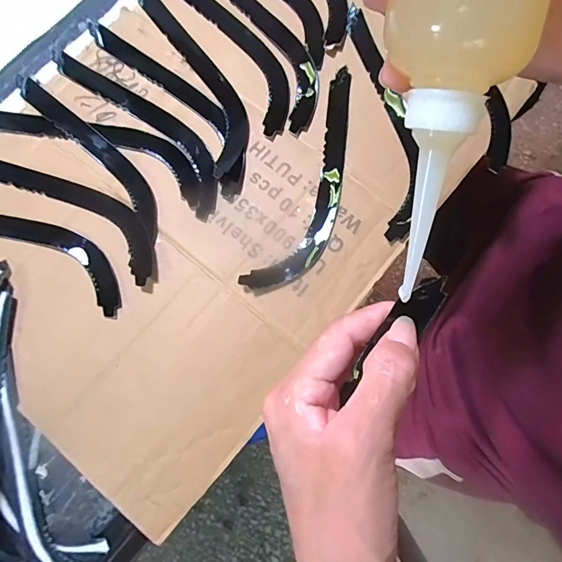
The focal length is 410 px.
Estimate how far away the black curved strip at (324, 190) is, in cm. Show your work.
Edge pixels: (351, 76), (250, 291)
Physical span ≈ 19.9 cm
Span in the image = √((351 - 250)² + (291 - 76)²) = 238 px
Depth = focal length × physical span / span in the image = 410 × 19.9 / 238 = 34.3 cm
